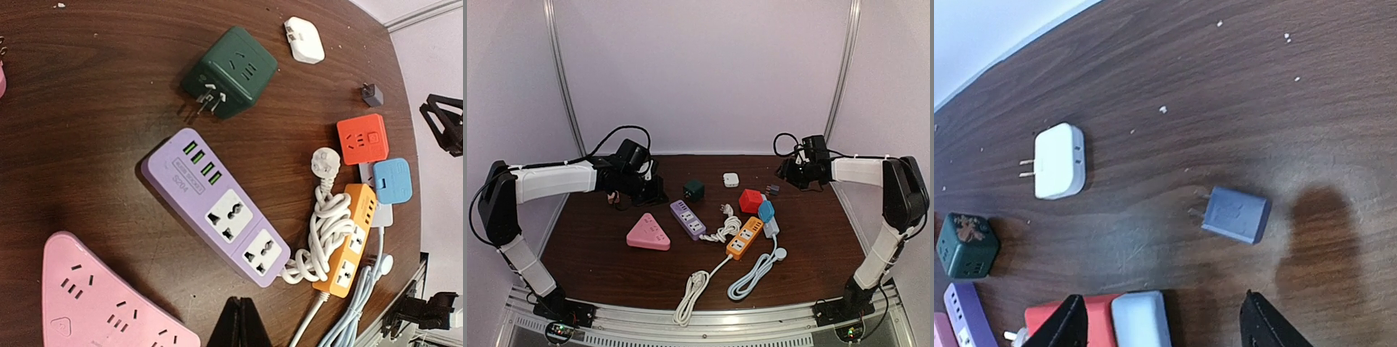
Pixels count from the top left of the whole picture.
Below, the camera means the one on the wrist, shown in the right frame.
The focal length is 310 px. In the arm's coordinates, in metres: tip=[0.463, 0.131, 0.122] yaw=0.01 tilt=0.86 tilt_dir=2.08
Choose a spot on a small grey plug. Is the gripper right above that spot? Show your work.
Small grey plug: pixel (1235, 214)
Spot straight below the gripper: (1245, 275)
Gap right in the image ≈ 0.003 m
Gap up in the image ≈ 0.039 m
Image right, in the arm's axes = (cos(yaw), sin(yaw)) = (cos(0.01), sin(0.01)) = (1.000, 0.010)
Image up, in the arm's axes = (-sin(yaw), cos(yaw)) = (-0.010, 1.000)
Move = gap right × image right + gap up × image up = 0.003 × (1.000, 0.010) + 0.039 × (-0.010, 1.000) = (0.003, 0.039) m
Target = tip + move = (0.463, 0.131) + (0.003, 0.039) = (0.466, 0.170) m
Distance to move = √(0.003² + 0.039²) = 0.039 m
Lined up (within 0.02 m)? 0.039 ≥ 0.02, so no
